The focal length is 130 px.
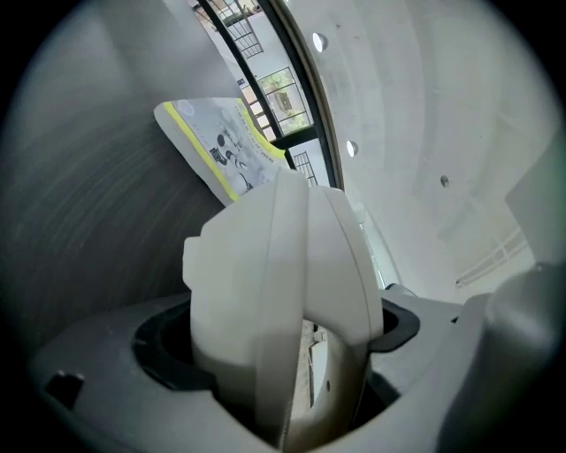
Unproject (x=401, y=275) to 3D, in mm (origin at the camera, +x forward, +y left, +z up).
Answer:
(2265, -2572, -1098)

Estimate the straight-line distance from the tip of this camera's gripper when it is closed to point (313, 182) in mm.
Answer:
5666

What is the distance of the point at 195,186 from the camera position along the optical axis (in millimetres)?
115

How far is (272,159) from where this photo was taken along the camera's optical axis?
0.998 feet

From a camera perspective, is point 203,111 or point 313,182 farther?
point 313,182

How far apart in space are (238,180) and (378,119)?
4954 millimetres

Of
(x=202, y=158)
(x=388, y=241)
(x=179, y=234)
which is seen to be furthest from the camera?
(x=388, y=241)

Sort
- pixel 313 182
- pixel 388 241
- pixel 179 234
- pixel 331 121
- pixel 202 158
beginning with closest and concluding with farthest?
pixel 179 234, pixel 202 158, pixel 331 121, pixel 388 241, pixel 313 182

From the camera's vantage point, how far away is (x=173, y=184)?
92 mm

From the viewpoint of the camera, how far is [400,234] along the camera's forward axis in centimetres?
268.8

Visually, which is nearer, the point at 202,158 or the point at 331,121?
the point at 202,158

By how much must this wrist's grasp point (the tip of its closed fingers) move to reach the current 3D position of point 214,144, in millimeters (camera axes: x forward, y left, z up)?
(24, 90, 149)

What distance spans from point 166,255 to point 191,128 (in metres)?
0.122

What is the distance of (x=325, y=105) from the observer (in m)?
0.416

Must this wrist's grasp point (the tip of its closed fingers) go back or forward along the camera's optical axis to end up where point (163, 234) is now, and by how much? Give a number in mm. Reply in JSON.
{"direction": "back", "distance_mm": 35}

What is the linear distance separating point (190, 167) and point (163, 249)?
0.086 metres

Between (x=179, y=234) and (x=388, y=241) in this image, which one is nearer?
(x=179, y=234)

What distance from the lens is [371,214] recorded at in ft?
11.374

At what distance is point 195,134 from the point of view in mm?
105

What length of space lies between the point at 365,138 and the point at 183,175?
224.81 inches

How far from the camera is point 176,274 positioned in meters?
0.076

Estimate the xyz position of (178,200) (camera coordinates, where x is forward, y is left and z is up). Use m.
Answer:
(0.094, 0.088, 0.021)

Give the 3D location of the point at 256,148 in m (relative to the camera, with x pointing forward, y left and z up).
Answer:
(0.261, 0.060, 0.166)

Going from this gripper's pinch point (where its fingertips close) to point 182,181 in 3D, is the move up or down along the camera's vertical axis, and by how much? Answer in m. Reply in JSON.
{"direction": "up", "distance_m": 0.093}

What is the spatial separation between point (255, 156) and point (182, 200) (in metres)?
0.191

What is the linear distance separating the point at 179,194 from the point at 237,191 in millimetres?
76

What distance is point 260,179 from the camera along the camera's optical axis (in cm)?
23.8
